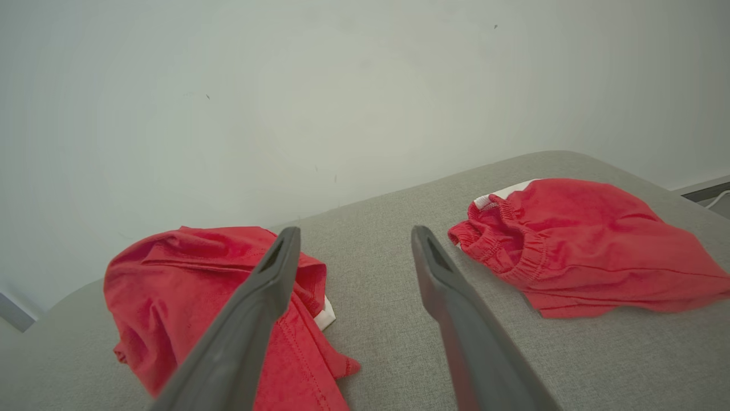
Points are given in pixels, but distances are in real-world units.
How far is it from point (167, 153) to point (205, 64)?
21.0 cm

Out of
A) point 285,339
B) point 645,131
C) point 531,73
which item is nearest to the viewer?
point 285,339

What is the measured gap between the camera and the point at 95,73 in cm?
51.4

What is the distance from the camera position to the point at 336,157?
59.9 centimetres

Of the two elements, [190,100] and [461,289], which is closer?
[461,289]

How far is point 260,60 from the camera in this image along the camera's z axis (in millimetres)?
512

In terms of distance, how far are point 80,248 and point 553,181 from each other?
3.380ft

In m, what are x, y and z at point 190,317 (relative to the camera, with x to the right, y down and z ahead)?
(-0.124, 0.082, 0.196)

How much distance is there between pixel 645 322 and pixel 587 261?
0.206ft

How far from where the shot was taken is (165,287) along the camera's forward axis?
0.200m

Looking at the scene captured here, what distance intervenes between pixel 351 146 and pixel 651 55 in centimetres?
62.9

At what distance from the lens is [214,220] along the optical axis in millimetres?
657

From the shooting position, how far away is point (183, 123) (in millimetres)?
558

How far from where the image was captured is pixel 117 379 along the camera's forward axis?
0.274 metres

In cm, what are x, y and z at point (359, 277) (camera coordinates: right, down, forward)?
(-0.5, 8.1, 30.4)

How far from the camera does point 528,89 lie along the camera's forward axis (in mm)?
545

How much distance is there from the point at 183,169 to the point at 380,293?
549mm

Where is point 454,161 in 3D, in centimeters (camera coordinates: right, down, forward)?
(20.1, -9.2, 61.1)

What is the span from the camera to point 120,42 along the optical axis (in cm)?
49.3

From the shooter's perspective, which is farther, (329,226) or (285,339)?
(329,226)

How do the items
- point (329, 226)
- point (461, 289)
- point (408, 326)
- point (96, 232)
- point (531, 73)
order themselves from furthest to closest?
point (96, 232) → point (531, 73) → point (329, 226) → point (408, 326) → point (461, 289)

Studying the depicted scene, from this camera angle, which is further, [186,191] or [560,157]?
[186,191]

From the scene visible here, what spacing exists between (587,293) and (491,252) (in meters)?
0.074
